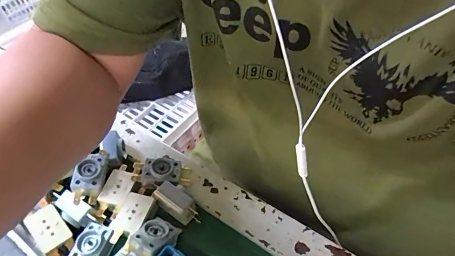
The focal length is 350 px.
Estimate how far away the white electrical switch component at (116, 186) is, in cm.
34.3
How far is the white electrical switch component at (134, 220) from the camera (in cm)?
32.0
